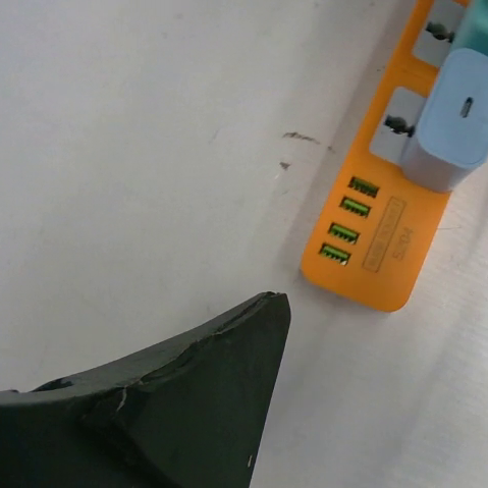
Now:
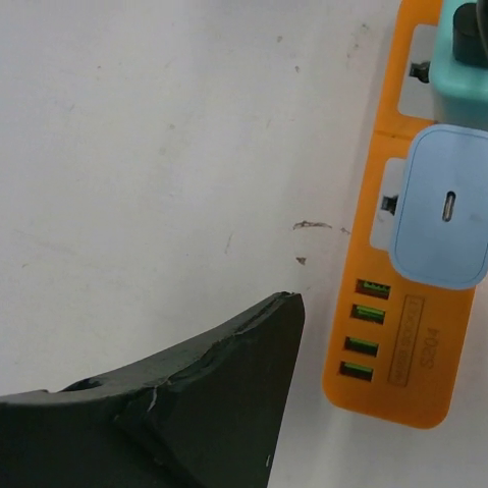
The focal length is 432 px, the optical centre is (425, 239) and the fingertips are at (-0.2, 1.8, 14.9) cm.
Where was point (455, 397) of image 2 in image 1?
[416, 288]
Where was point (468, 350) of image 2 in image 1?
[433, 253]
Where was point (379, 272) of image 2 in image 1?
[373, 173]
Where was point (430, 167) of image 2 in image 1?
[457, 77]
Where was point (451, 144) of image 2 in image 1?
[477, 64]
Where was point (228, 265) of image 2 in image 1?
[211, 156]
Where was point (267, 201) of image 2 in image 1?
[263, 108]
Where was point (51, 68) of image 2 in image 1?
out of view
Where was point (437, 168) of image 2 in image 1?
[462, 78]
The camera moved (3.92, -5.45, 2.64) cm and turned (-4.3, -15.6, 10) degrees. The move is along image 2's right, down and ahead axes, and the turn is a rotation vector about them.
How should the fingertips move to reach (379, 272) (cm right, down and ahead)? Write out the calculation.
Match in image 1: (373, 173)
Lens distortion: small
With the camera's turn undone = (373, 173) rotated by (4.3, 15.6, -10) degrees = (477, 139)
Disparity in y = 139 - 272 = -133 px
Pixels from centre = 139 - 239 = -100 px
Depth = (focal length * move down - pixels from centre * move ahead) / disparity = (432 * (-5.45) - (-100) * 2.64) / (-133) = (-2354.4 - (-264)) / (-133) = -2090.4 / (-133) = 15.7 cm
Right of the camera = (x - centre x) * depth / focal length = (379 - 425) * 15.7 / 432 = -1.7 cm
Down from the camera = (y - centre y) * depth / focal length = (272 - 239) * 15.7 / 432 = 1.2 cm
From the fingertips = (right, down, depth) - fingertips = (-1.7, 1.2, 15.7) - (-0.2, 1.8, 14.9) = (-1.5, -0.6, 0.8) cm
Between the fingers? maybe
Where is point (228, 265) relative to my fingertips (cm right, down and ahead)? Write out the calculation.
Match in image 1: (211, 156)
Lens distortion: small
With the camera's turn undone = (211, 156) rotated by (4.3, 15.6, -10) degrees = (328, 157)
Disparity in y = 157 - 265 = -108 px
Pixels from centre = 157 - 239 = -82 px
Depth = (focal length * move down - pixels from centre * move ahead) / disparity = (432 * (-5.45) - (-82) * 2.64) / (-108) = (-2354.4 - (-216.48)) / (-108) = -2137.92 / (-108) = 19.8 cm
Right of the camera = (x - centre x) * depth / focal length = (228 - 425) * 19.8 / 432 = -9.0 cm
Down from the camera = (y - centre y) * depth / focal length = (265 - 239) * 19.8 / 432 = 1.2 cm
From the fingertips = (right, down, depth) - fingertips = (-9.0, 1.2, 19.8) - (-0.2, 1.8, 14.9) = (-8.8, -0.6, 4.9) cm
Between the fingers? no
